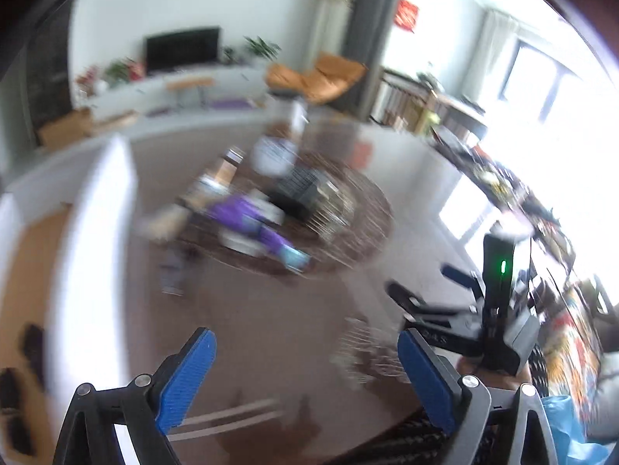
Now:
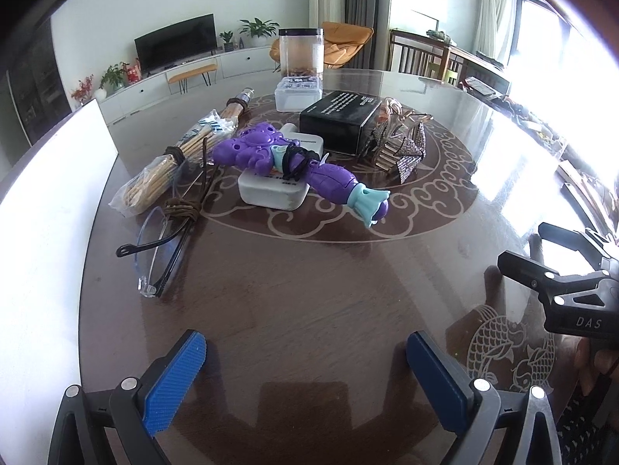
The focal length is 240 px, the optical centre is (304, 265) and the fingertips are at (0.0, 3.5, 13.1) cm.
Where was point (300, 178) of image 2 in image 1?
[258, 239]
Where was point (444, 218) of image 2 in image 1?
[344, 266]
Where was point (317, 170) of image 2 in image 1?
[265, 236]
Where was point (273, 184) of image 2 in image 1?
[241, 239]
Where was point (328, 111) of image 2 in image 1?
[289, 191]
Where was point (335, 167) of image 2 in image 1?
[274, 235]
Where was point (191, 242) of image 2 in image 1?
[192, 266]
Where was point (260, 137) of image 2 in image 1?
[237, 208]
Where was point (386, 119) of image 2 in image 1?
[325, 198]
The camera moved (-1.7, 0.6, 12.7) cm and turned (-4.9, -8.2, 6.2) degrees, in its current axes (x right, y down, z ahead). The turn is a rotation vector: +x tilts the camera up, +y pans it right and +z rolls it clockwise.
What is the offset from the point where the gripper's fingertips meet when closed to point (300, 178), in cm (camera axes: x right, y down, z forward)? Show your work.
Same point in image 1: (258, 239)
Lens distortion: too large to triangulate
Depth ≈ 14.9 cm
Right of the camera ≈ -0.2 cm
Down from the camera ≈ -5.7 cm
From the fingertips = (right, down, depth) - fingertips = (-0.2, -5.7, 14.9) - (0.0, 3.5, 13.1) = (-0.2, -9.2, 1.8) cm
Is that point where the fingertips would close? no
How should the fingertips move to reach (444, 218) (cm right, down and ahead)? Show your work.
Same point in image 1: (344, 266)
Lens distortion: too large to triangulate
Depth ≈ 16.3 cm
Right of the camera ≈ 11.0 cm
Down from the camera ≈ -3.7 cm
From the fingertips = (right, down, depth) - fingertips = (11.0, -3.7, 16.3) - (0.0, 3.5, 13.1) = (11.0, -7.2, 3.2) cm
Is that point where the fingertips would close? no
